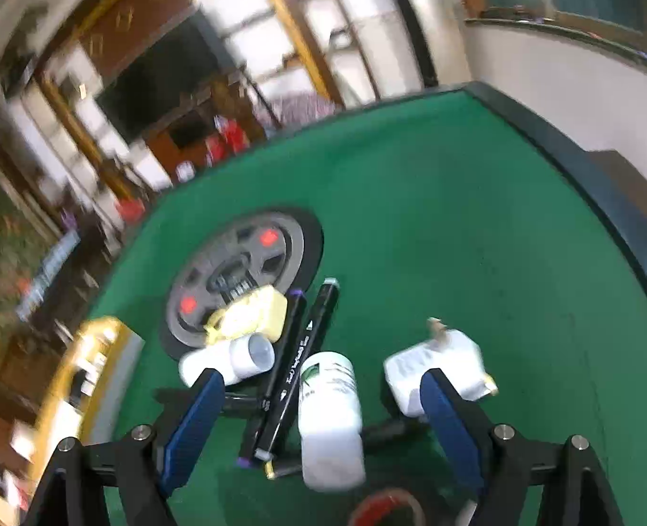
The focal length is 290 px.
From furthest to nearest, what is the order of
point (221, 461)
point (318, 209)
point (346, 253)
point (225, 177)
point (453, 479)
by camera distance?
point (225, 177), point (318, 209), point (346, 253), point (221, 461), point (453, 479)

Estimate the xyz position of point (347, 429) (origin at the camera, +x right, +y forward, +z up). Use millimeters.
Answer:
(12, 127, -82)

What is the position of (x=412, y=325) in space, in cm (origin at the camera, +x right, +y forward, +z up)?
(6.4, 20.1, -4.4)

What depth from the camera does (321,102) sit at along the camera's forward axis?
183.3cm

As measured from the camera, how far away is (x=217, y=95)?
1.308 metres

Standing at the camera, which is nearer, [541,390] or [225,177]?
[541,390]

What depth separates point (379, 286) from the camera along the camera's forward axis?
23.7cm

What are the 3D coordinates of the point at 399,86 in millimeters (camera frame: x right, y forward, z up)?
(561, 1848, 1330)

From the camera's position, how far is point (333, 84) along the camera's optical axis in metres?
1.846

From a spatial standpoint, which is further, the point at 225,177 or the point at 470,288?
the point at 225,177

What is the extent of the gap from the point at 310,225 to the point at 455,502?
0.299 m

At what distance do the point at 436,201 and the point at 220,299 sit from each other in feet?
0.832

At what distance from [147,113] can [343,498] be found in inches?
105.25

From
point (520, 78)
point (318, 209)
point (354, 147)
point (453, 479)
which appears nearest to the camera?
point (453, 479)

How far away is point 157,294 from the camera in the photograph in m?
0.383

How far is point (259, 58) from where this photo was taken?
1.755m

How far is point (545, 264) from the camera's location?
7.23 inches

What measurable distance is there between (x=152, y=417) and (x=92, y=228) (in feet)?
6.256

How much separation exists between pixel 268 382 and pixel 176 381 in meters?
0.130

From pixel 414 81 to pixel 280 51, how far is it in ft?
3.262

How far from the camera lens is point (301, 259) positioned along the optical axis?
299 mm

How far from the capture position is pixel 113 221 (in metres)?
2.574

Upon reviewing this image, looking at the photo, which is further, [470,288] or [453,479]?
[470,288]
